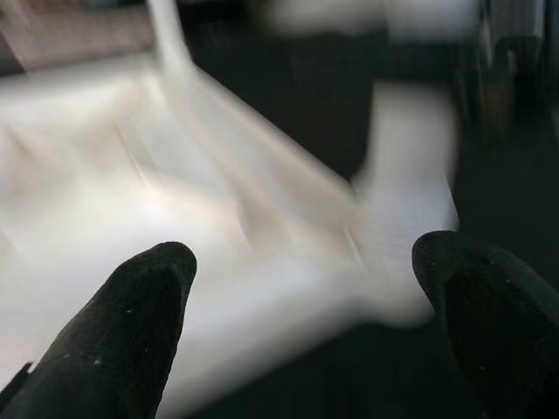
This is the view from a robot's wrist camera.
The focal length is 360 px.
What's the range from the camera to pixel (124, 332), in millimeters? About 63 mm.
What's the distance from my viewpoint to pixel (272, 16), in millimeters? About 899 mm.
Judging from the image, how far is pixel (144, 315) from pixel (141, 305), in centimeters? About 0.2 cm.
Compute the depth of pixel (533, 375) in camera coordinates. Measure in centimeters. About 6.0 cm.
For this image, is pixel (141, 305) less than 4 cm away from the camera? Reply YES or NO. NO.
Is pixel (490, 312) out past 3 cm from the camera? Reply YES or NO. YES.
